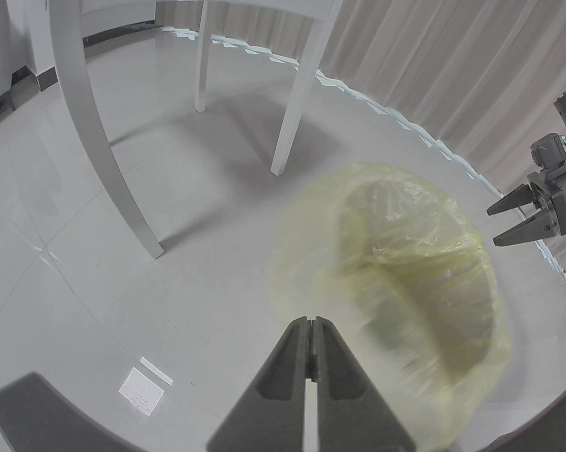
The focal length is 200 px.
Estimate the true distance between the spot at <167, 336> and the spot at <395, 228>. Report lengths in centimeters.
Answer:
36.1 cm
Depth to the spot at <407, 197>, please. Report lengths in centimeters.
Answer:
18.4 cm
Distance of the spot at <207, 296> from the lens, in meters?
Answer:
0.329 m
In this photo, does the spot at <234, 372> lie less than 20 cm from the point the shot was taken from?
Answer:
no
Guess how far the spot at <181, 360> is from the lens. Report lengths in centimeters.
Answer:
26.5 cm
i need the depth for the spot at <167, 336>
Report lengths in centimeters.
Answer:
27.8 cm
